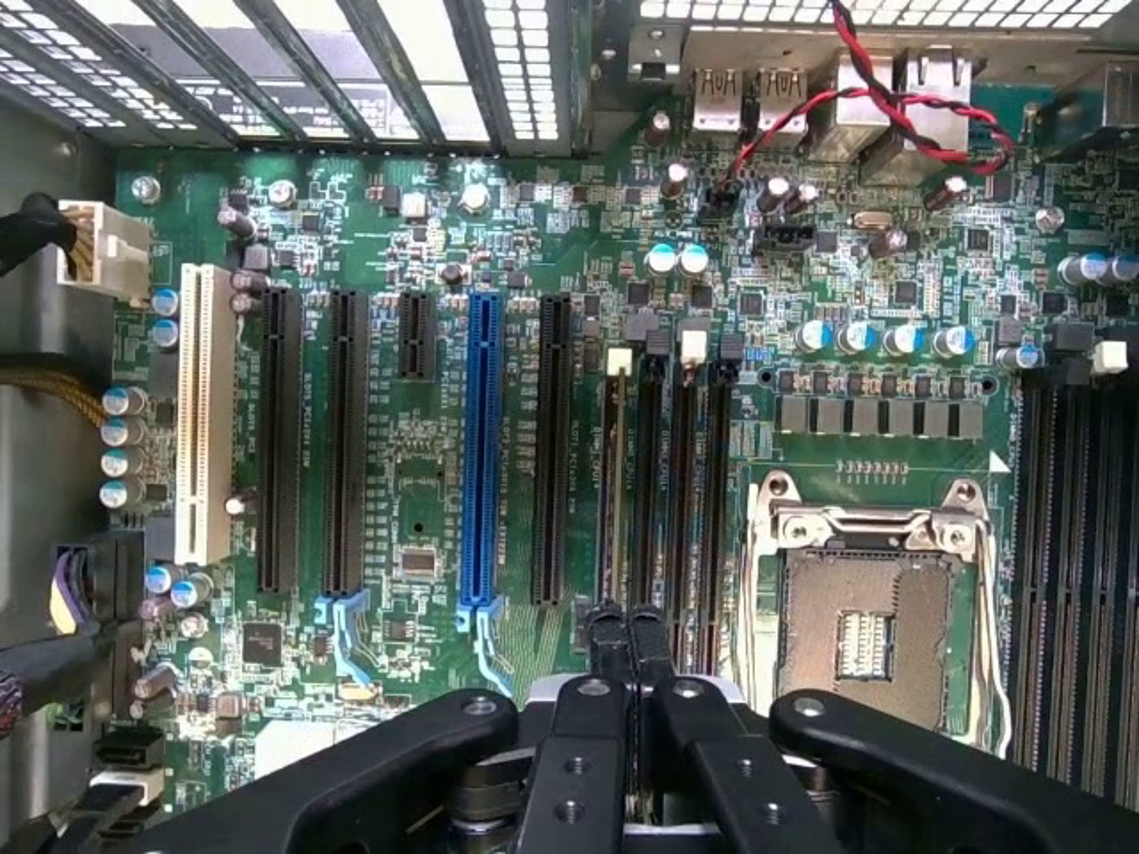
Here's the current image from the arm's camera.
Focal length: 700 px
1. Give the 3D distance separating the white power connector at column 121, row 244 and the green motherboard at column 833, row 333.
0.205 m.
